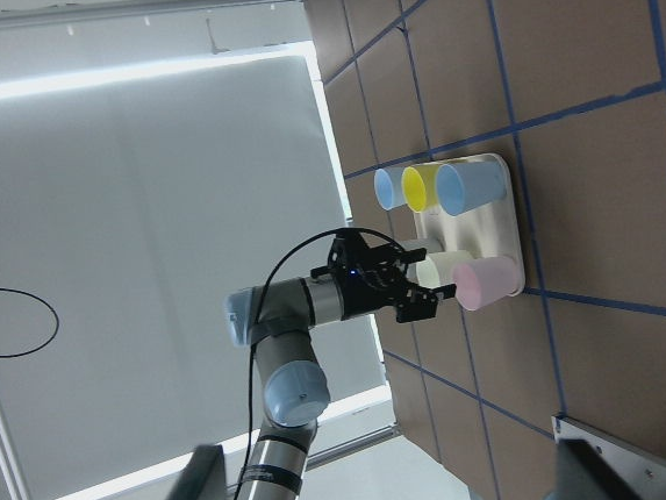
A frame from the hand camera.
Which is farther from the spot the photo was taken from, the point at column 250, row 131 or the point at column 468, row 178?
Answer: The point at column 250, row 131
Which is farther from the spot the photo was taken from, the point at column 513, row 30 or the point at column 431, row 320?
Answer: The point at column 431, row 320
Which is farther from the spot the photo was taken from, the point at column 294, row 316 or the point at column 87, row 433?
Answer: The point at column 87, row 433
